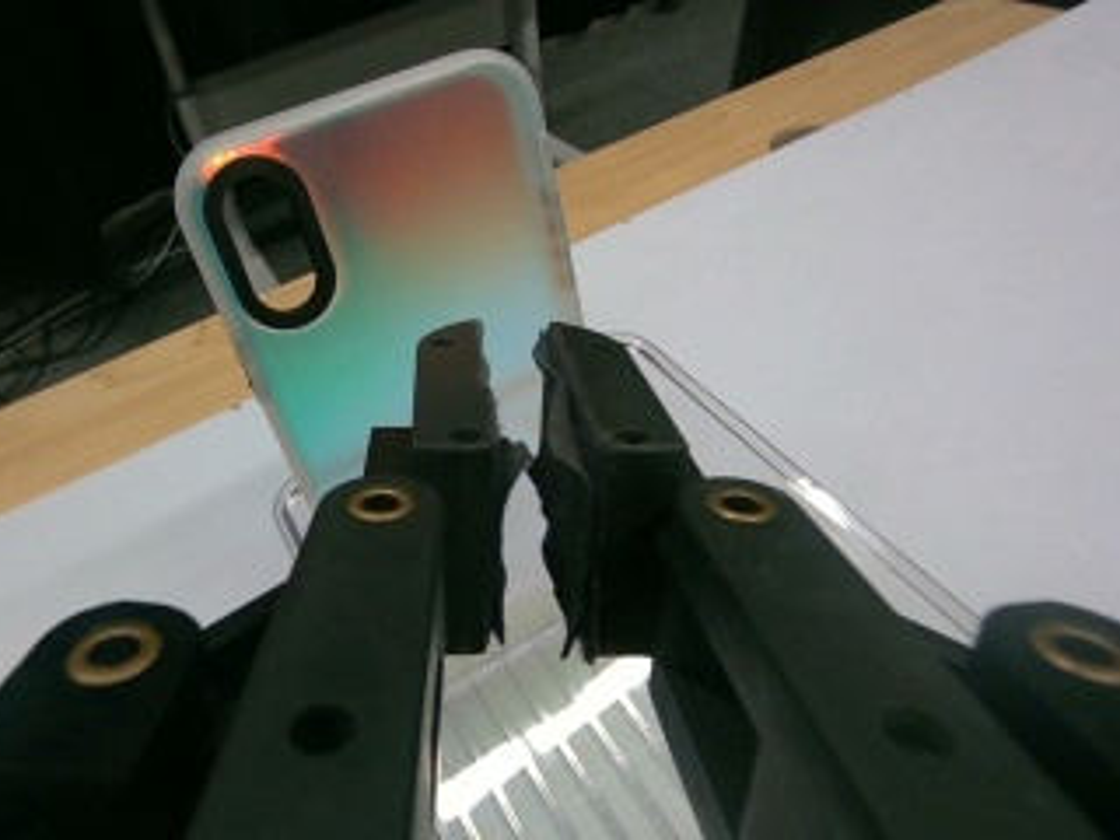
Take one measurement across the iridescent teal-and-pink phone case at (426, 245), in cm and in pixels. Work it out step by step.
True size ≈ 7.3 cm
Endpoints: (231, 333), (553, 188)
Size in pixels = √((553 − 231)² + (333 − 188)²) = 353 px
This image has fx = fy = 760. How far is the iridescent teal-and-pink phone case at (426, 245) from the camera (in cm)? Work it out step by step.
Depth = focal length × true size / size in pixels = 760 × 7.3 / 353 = 15.7 cm
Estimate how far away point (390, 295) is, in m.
0.15
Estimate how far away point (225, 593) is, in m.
0.24
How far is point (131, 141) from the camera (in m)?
1.45
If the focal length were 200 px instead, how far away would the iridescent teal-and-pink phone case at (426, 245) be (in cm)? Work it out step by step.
Depth = focal length × true size / size in pixels = 200 × 7.3 / 353 = 4.1 cm
